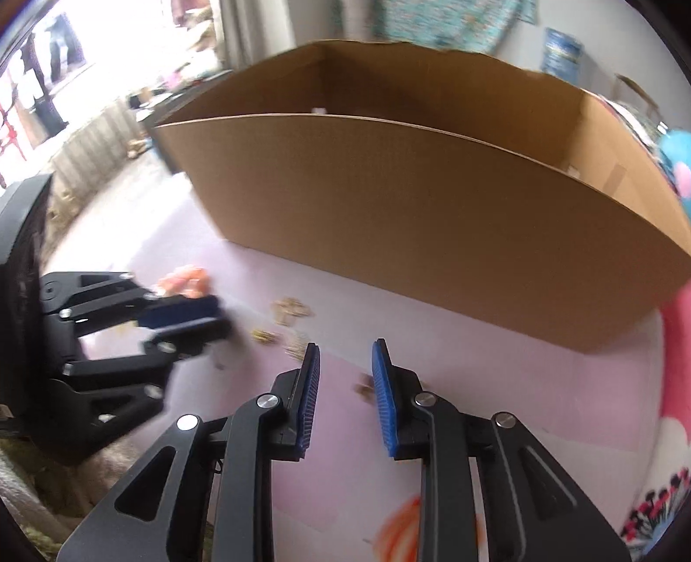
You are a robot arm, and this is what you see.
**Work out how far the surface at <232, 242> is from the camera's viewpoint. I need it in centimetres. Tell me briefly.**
22.4 centimetres or so.

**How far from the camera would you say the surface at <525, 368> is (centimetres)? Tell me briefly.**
Depth: 14.7 centimetres.

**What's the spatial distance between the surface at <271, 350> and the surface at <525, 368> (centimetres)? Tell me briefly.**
Roughly 17.6 centimetres.

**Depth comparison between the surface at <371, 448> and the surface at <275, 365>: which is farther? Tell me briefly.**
The surface at <275, 365> is further away.

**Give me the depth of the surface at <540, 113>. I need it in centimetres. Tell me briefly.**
It's about 17.4 centimetres away.

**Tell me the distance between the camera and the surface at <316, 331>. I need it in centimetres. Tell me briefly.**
It's about 17.9 centimetres away.

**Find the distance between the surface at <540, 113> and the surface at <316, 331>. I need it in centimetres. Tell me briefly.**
Looks like 29.4 centimetres.

